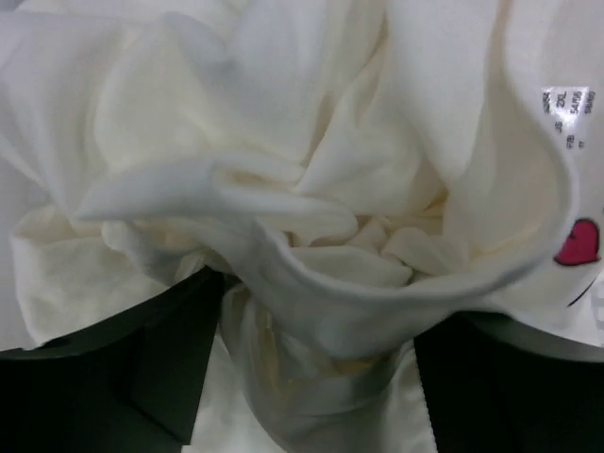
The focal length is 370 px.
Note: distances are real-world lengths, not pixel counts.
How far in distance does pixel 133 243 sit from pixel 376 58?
8.5 cm

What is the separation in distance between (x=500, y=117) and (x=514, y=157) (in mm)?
10

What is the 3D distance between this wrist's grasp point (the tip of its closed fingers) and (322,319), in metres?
0.05

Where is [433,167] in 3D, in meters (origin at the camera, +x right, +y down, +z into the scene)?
(0.033, -0.016, 0.096)

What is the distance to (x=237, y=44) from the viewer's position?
96 millimetres

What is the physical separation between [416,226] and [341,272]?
0.03 meters

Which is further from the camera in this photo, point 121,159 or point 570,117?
point 121,159

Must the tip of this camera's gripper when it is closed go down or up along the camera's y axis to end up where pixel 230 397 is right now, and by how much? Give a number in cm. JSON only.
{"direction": "down", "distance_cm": 4.1}

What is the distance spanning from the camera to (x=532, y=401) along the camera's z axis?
6.1 centimetres

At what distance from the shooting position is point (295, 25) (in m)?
0.09

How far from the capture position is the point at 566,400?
5.4 centimetres

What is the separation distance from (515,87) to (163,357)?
0.353 feet

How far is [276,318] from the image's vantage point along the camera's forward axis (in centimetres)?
10.3

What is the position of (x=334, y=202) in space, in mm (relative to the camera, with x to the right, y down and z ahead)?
(7, -7, 100)

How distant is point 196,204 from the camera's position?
97 millimetres

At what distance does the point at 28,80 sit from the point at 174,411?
103 mm

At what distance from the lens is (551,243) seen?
80mm

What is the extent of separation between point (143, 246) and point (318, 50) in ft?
0.24

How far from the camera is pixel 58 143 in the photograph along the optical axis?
0.353 ft

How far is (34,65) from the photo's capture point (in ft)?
0.35

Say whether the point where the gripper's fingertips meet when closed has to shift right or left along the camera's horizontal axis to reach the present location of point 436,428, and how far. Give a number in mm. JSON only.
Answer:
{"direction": "right", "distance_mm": 38}

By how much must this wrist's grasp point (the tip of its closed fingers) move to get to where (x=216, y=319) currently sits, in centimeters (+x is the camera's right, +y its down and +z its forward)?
(-3.3, 1.4, -1.9)

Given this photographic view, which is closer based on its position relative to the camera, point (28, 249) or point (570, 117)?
point (570, 117)

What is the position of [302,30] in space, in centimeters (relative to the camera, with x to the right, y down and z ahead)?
(-0.1, -5.0, 9.4)

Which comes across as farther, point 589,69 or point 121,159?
point 121,159
